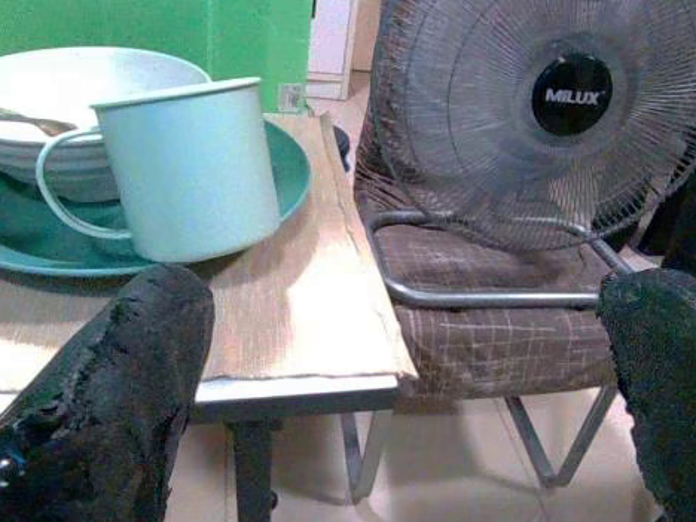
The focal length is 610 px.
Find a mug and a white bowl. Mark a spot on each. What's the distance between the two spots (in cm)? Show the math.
Mug: at (186, 146), depth ≈ 26.8 cm
White bowl: at (45, 82), depth ≈ 41.3 cm
Gap across the image ≈ 15.5 cm
Depth gap = 41.3 − 26.8 = 14.5 cm
Total distance = √(gap across the image² + depth gap²) = √(15.5² + 14.5²) = 21.2 cm
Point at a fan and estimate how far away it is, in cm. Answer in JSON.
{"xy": [561, 52], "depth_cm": 65.0}
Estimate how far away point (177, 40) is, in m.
0.491
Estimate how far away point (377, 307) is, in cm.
33.7
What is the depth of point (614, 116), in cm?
68.5
